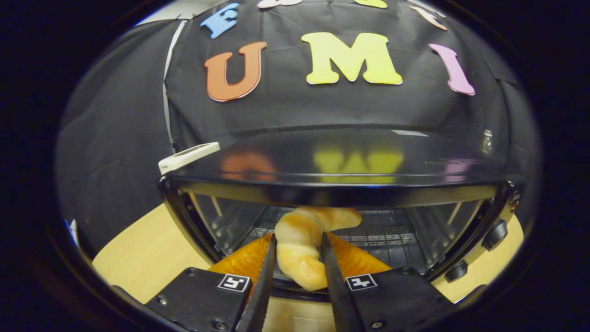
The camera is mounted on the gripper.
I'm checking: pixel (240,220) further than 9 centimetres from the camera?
yes
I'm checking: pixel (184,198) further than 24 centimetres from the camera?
no
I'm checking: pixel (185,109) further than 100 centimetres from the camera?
no
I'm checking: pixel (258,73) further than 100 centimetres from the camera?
no
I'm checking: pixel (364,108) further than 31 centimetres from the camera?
yes
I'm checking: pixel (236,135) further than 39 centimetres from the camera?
yes
